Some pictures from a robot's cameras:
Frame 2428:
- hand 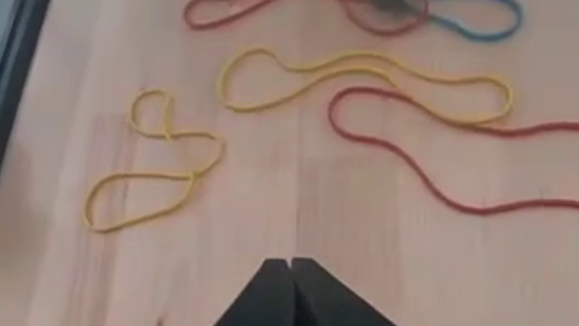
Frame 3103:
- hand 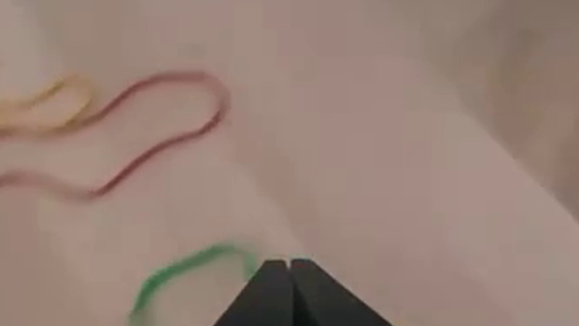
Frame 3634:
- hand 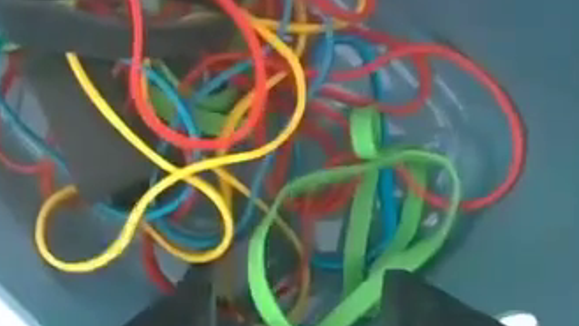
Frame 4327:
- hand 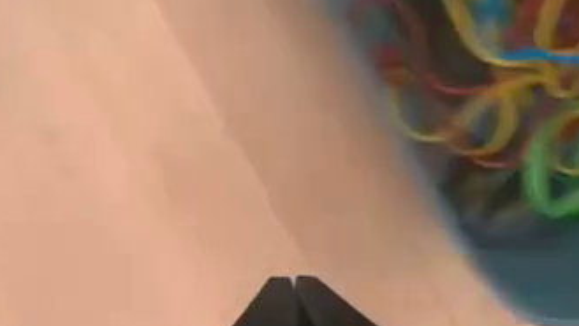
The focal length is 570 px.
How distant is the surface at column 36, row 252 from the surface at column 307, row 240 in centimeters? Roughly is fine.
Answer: ~12 cm
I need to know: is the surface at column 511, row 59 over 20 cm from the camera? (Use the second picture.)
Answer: yep
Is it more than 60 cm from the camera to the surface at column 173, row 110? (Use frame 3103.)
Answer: nope
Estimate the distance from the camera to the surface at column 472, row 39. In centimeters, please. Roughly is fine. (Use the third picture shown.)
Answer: ~16 cm
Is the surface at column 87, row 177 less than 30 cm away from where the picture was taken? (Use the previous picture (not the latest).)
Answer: yep
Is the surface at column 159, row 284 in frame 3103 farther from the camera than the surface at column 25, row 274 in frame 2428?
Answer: nope
